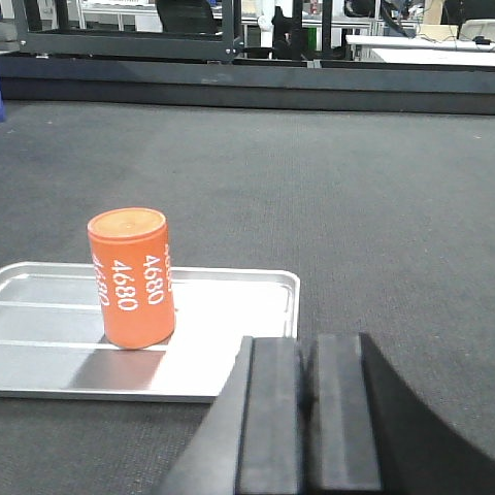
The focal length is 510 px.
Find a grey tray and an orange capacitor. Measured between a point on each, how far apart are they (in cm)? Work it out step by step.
Grey tray: pixel (39, 344), depth ~ 33.5 cm
Orange capacitor: pixel (129, 237), depth ~ 30.5 cm
Offset across the image ~ 9.8 cm
Depth offset = 33.5 - 30.5 = 3.0 cm
Straight-line distance = sqrt(offset across the image**2 + depth offset**2) = sqrt(9.8**2 + 3.0**2) = 10.2 cm
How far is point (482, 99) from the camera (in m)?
0.999
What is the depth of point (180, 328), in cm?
35.4
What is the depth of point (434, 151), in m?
0.772
